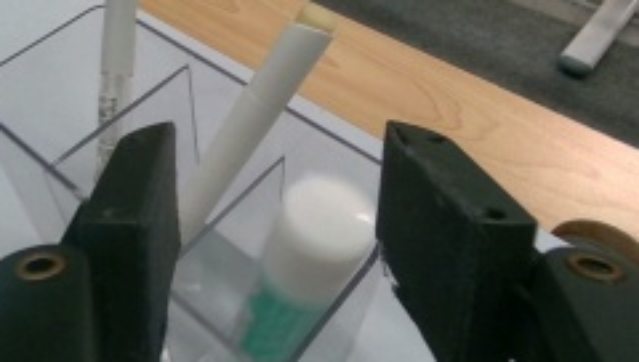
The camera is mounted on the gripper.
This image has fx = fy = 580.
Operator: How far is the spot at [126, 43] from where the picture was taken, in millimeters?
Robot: 190 millimeters
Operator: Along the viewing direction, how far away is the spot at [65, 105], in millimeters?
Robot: 188 millimeters
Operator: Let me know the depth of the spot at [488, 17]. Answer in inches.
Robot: 55.2 inches
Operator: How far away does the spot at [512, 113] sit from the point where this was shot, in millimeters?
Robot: 350 millimeters
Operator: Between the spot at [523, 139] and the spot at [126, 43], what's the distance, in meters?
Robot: 0.232 meters
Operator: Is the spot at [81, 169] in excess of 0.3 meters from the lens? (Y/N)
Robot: N
